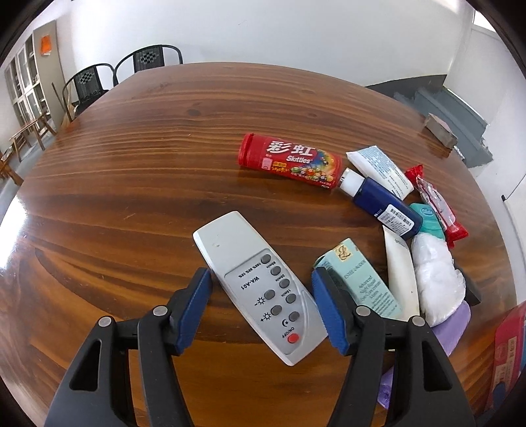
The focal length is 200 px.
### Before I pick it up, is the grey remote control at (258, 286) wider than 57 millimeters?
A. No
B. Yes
A

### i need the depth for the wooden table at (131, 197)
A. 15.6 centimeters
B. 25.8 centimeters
A

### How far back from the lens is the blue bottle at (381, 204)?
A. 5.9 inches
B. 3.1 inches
A

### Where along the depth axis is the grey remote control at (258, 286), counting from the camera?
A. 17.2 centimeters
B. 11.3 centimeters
B

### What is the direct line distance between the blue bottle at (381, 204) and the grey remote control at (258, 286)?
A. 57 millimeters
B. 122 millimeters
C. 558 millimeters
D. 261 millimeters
B

